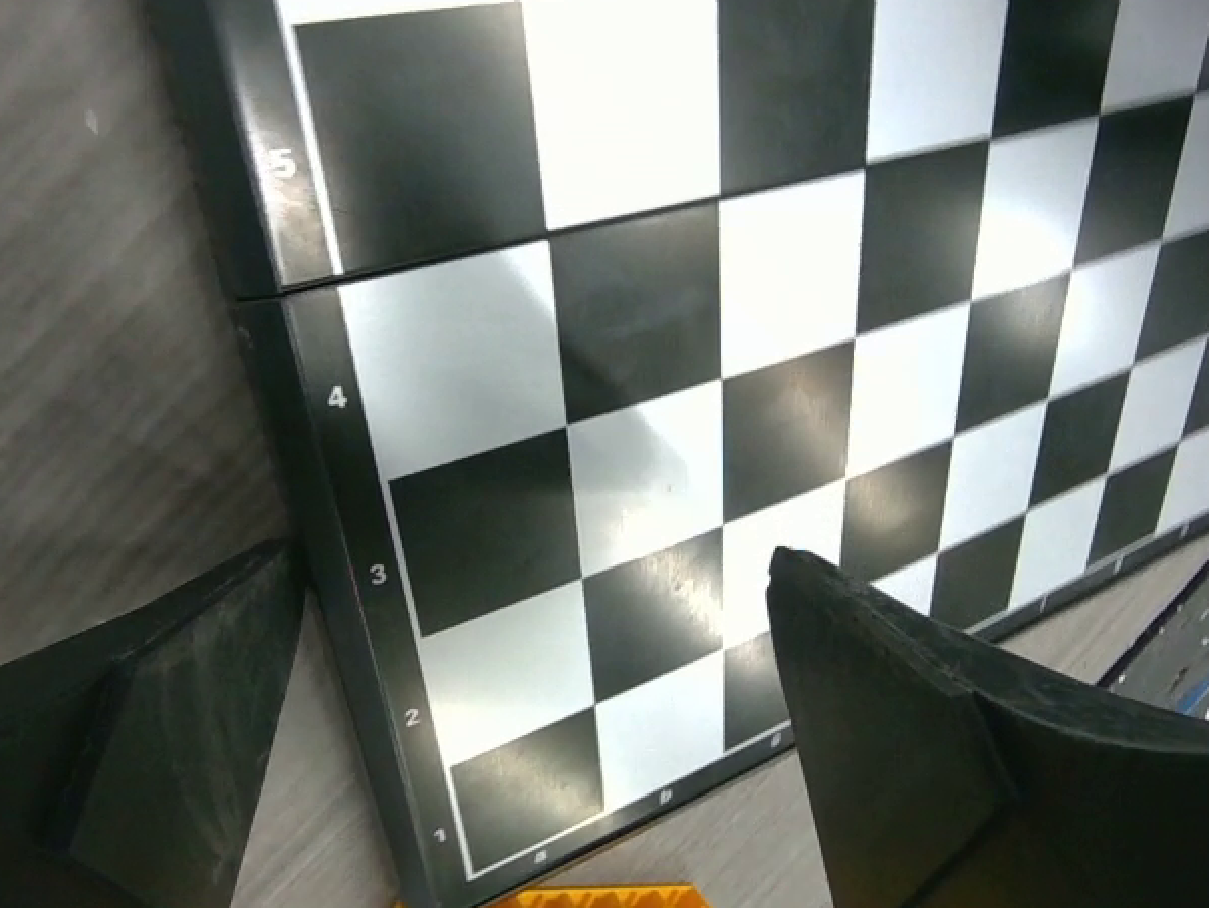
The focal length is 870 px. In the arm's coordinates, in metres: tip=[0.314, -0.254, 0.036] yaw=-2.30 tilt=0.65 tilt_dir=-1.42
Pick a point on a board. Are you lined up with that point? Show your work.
Board: pixel (734, 262)
Going straight down, the gripper lands at: (499, 530)
Error right in the picture ~ 0.047 m
Error up in the picture ~ 0.046 m
Picture right, in the arm's axes = (cos(yaw), sin(yaw)) = (cos(-2.30), sin(-2.30)) = (-0.666, -0.746)
Picture up, in the arm's axes = (-sin(yaw), cos(yaw)) = (0.746, -0.666)
Move = error right * picture right + error up * picture up = 0.047 * (-0.666, -0.746) + 0.046 * (0.746, -0.666) = (0.003, -0.066) m
New position = tip + move = (0.314, -0.254) + (0.003, -0.066) = (0.317, -0.320) m
Distance to move = sqrt(0.003**2 + (-0.066)**2) = 0.066 m
Lined up (within 0.02 m)? 0.066 >= 0.02, so no
